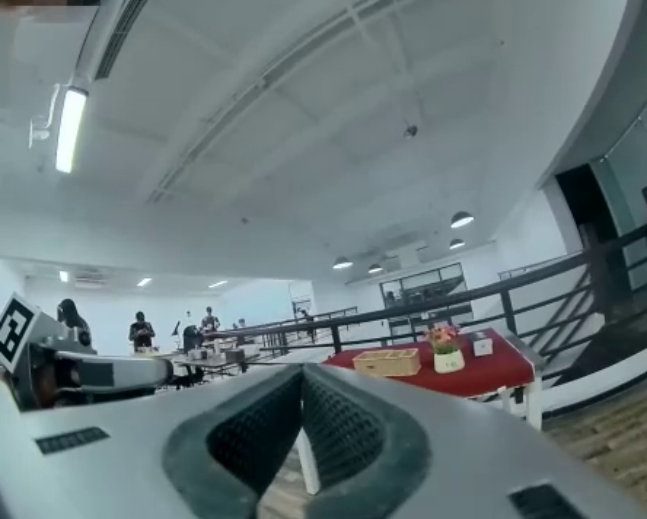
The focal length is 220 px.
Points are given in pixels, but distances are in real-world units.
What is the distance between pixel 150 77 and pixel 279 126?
1.82 meters

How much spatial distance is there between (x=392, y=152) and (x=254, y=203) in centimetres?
313.9

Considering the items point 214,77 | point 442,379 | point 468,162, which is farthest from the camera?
point 468,162

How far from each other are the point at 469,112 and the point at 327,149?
270.3 cm

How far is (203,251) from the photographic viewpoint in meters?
4.13

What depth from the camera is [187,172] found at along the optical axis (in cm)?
290.5

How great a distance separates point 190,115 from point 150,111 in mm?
514

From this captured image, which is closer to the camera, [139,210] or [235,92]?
[235,92]

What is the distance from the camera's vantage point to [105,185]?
8.335 feet

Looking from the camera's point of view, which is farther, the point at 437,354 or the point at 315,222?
the point at 315,222

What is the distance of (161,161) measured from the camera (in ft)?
8.18

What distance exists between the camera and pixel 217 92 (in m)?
1.86

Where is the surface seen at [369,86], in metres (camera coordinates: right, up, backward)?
(0.676, 2.341, -2.512)

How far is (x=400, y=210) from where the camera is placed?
635.4cm

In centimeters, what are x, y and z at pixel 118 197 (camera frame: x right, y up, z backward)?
(-358.2, 110.0, -281.4)

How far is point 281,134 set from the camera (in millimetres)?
3073

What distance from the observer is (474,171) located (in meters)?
4.87

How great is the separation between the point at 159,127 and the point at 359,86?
271.2cm

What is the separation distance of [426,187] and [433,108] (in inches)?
103.98

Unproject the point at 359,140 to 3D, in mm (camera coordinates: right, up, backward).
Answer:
(653, 2064, -3537)

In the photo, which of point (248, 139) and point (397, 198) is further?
point (397, 198)

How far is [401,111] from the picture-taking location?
3026mm

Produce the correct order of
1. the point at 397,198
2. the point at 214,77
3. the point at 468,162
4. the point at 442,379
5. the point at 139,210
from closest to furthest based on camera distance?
the point at 442,379 < the point at 214,77 < the point at 139,210 < the point at 468,162 < the point at 397,198
